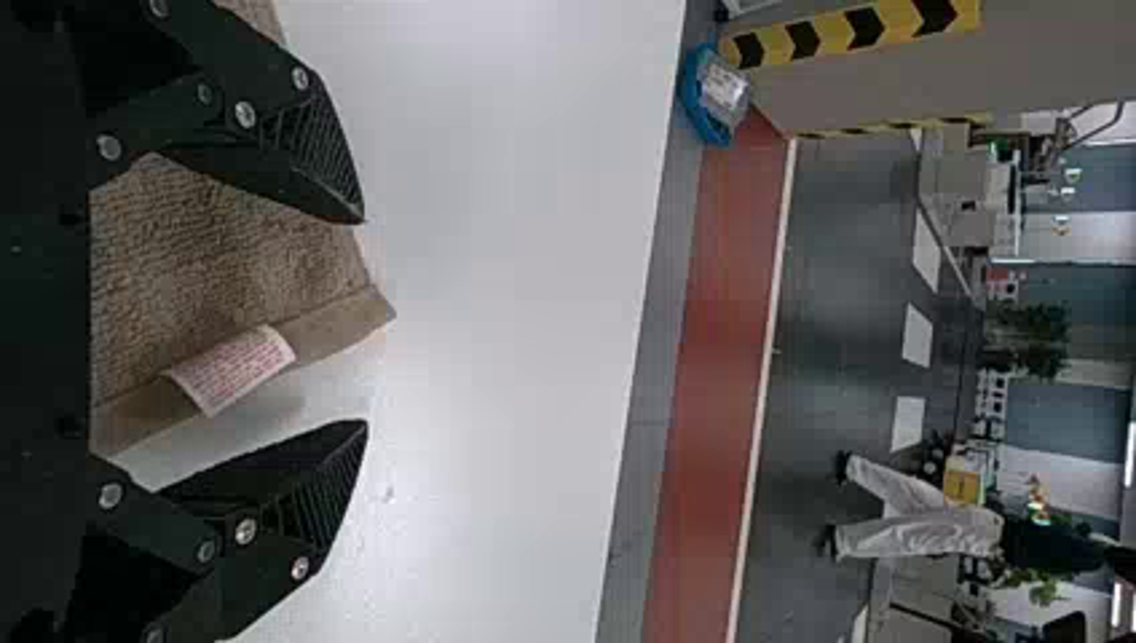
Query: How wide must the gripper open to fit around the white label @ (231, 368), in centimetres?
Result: 1.7 centimetres.
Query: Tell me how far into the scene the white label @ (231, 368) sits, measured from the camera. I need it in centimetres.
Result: 17.9 centimetres.
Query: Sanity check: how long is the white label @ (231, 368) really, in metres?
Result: 0.032 metres.
